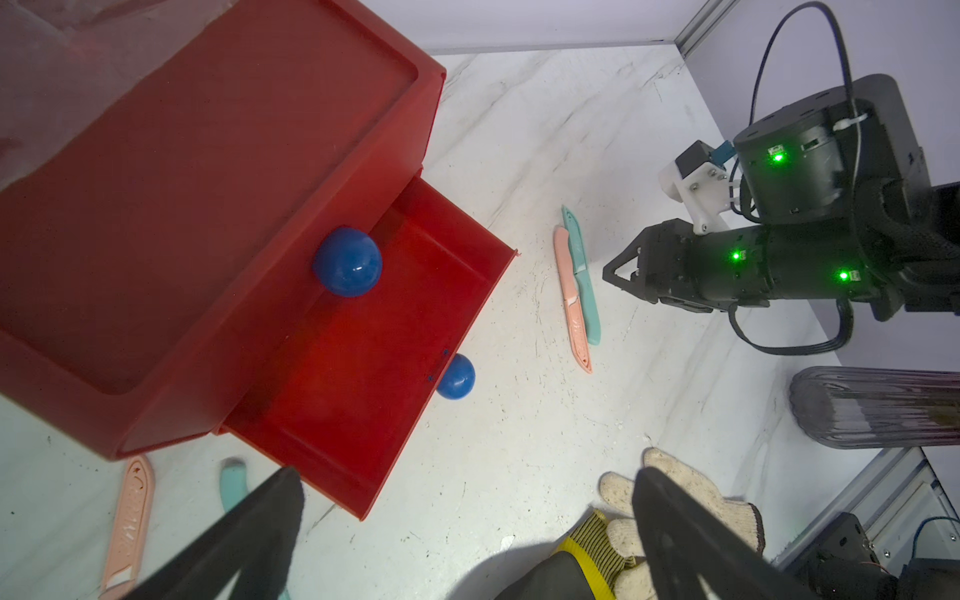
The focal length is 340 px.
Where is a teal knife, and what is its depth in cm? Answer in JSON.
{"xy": [591, 317], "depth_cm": 41.0}
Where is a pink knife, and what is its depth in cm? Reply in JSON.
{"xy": [561, 236], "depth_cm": 42.9}
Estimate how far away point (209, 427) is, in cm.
15.3
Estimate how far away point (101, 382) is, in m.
0.10
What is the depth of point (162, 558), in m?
0.25
